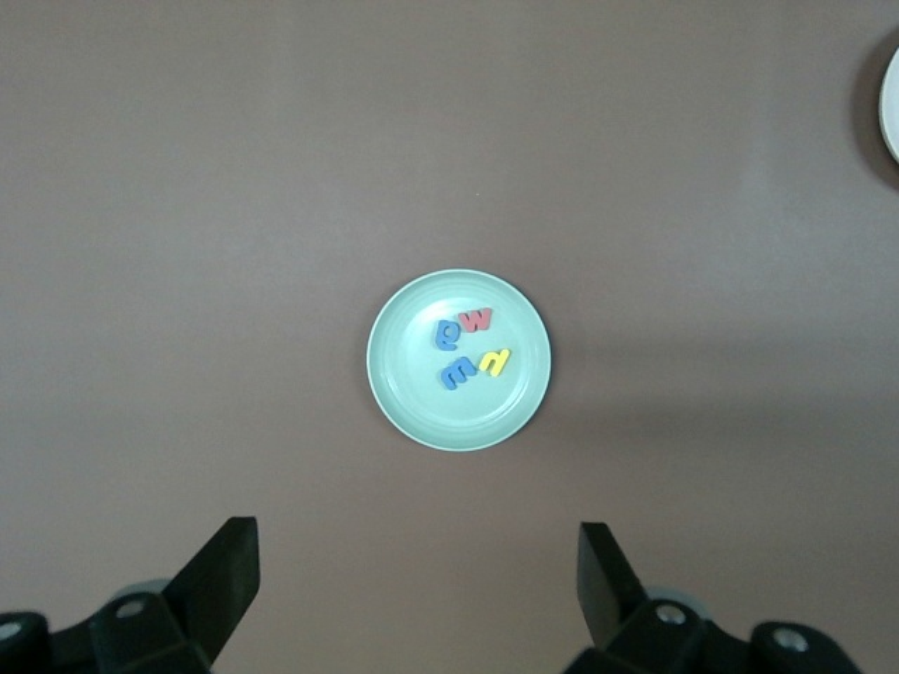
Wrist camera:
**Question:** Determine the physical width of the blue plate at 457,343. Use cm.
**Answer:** approximately 19.9 cm

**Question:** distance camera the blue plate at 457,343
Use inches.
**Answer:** approximately 24.0 in

